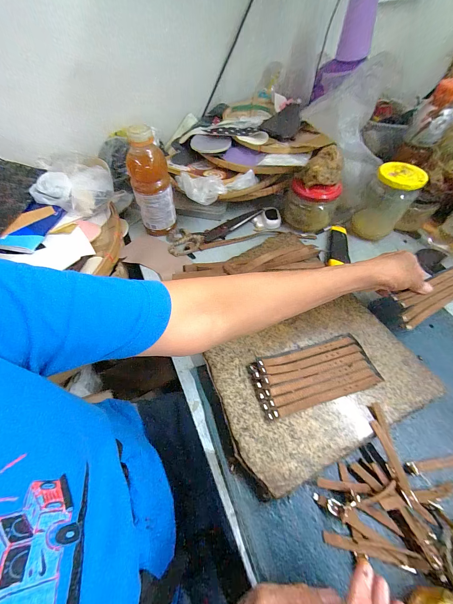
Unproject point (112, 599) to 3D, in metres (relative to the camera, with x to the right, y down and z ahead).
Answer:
(-0.105, 0.264, 0.239)

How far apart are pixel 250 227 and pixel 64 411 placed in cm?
44.6

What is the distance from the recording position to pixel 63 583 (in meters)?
0.182

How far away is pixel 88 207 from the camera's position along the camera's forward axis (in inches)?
18.09

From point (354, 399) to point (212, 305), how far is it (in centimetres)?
21.5

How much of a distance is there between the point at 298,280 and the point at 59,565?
1.014 feet

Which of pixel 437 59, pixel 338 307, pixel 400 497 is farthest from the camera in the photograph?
pixel 437 59

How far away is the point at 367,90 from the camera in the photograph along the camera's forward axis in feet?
1.389

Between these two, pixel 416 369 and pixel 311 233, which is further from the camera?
pixel 311 233

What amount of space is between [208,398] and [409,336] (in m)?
0.311

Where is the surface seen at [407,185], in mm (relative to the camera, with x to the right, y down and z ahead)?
(289, -193, 397)

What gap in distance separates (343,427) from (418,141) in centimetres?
53.0

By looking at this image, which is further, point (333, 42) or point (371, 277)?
point (333, 42)

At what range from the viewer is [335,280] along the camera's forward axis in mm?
304

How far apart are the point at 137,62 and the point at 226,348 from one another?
25.27 inches

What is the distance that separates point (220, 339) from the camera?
26.2 cm

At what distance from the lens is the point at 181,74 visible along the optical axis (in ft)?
1.720

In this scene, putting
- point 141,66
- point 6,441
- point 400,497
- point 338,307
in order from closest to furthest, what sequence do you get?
point 6,441 → point 400,497 → point 338,307 → point 141,66

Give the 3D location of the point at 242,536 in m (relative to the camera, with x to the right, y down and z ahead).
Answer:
(0.014, 0.237, 0.278)

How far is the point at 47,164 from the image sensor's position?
501 mm

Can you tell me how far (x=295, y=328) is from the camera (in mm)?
371

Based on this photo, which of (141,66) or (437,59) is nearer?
(141,66)

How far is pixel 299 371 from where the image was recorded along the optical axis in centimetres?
33.2
